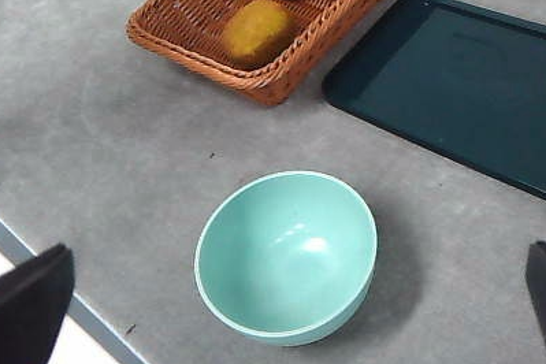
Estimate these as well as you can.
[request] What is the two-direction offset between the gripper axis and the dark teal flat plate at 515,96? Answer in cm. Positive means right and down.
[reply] +17.5, +9.6
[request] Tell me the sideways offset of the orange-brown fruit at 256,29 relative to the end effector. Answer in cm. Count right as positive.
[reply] -3.9
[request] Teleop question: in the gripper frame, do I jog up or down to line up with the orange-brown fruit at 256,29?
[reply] down
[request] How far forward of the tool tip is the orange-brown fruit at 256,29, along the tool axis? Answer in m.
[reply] 0.437
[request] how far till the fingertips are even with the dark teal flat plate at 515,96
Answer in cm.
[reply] 36.9
